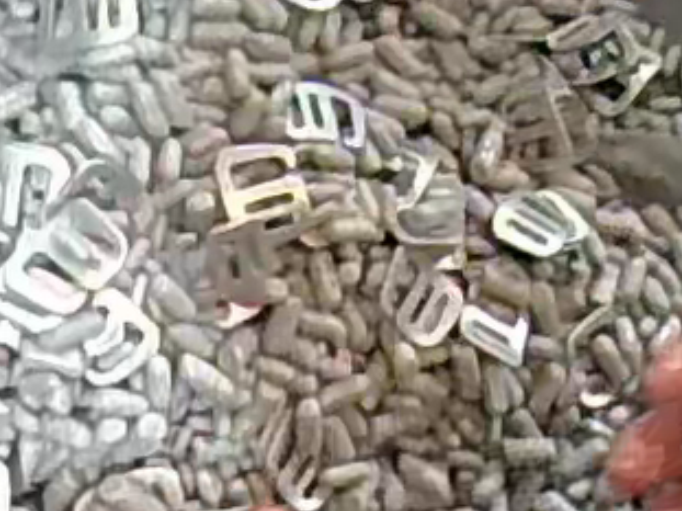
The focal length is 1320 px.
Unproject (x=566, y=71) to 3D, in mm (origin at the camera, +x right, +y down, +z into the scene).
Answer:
(87, -71, 507)

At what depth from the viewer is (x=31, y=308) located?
0.381 meters

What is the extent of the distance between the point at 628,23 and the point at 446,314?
0.144 m

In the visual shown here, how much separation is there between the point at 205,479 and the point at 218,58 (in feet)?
0.448

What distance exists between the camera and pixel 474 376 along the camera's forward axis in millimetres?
452

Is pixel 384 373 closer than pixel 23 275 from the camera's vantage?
No

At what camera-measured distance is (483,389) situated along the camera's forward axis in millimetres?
457

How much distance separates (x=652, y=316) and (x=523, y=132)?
82mm

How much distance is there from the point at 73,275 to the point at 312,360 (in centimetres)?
8.9

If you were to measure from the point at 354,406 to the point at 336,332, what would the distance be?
0.027m

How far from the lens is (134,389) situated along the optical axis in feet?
1.325

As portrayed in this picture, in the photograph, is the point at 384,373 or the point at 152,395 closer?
the point at 152,395

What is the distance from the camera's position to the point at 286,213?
0.416 meters

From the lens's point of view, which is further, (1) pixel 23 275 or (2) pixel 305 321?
(2) pixel 305 321

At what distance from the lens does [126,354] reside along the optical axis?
400mm

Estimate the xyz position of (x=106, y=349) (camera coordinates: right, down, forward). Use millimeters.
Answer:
(-70, 28, 399)

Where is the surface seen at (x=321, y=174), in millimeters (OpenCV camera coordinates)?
(-6, -26, 423)

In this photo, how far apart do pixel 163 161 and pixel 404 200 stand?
0.083 meters

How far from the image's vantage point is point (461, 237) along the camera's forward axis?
45.6 centimetres

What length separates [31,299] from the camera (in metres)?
0.382

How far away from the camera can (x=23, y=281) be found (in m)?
0.384
